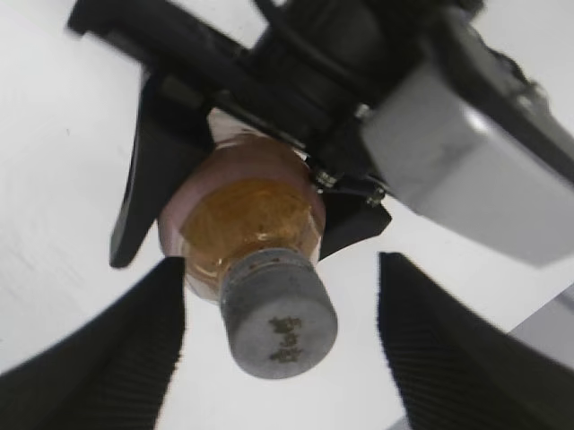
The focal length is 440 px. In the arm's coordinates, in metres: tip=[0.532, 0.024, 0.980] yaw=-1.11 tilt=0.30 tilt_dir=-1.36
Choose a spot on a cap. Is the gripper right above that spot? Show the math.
Cap: at (280, 317)
Where the gripper would land: (284, 290)
Offset right in the picture: about -0.006 m
Offset up in the picture: about 0.004 m
Picture right, in the arm's axes = (cos(yaw), sin(yaw)) = (cos(-1.11), sin(-1.11)) = (0.445, -0.896)
Picture up, in the arm's axes = (-sin(yaw), cos(yaw)) = (0.896, 0.445)
Move = offset right * picture right + offset up * picture up = -0.006 * (0.445, -0.896) + 0.004 * (0.896, 0.445) = (0.001, 0.007) m
New position = tip + move = (0.532, 0.024) + (0.001, 0.007) = (0.533, 0.031) m
Length of the move = sqrt(0.001^2 + 0.007^2) = 0.007 m
Lined up (within 0.02 m)? 0.007 < 0.02, so yes
